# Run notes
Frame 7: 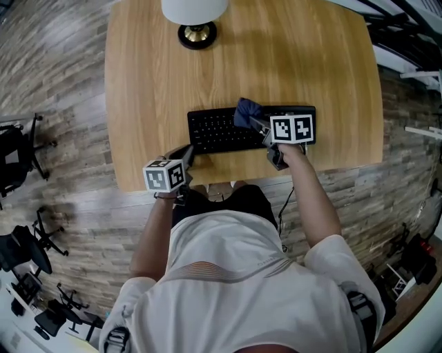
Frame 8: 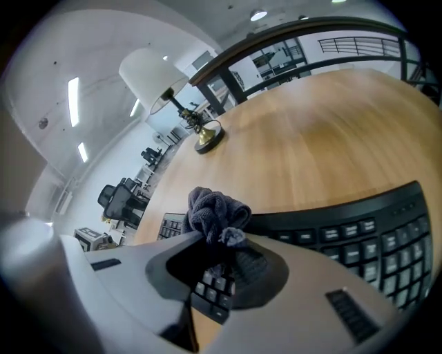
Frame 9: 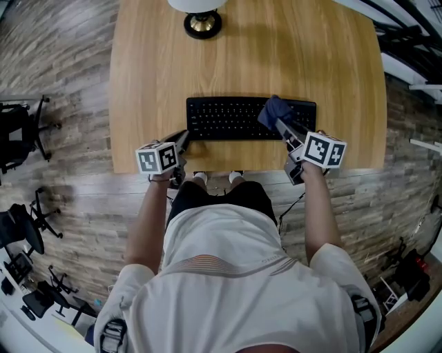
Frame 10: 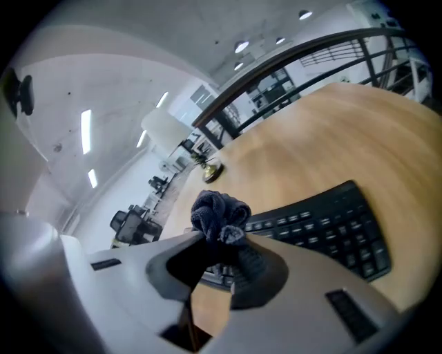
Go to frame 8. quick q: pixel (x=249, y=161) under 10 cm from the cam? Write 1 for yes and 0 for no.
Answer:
0
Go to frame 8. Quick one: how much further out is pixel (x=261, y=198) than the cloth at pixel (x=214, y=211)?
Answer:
4.4 cm
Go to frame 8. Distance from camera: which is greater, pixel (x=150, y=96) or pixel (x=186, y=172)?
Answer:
Pixel (x=186, y=172)
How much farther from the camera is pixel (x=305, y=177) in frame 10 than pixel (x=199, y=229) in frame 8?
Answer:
8.5 cm
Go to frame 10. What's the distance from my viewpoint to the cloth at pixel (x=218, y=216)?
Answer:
9.4 cm
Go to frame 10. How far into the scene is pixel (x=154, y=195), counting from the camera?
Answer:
475.3 cm
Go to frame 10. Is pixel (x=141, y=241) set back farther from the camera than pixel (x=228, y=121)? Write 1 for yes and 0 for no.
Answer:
1
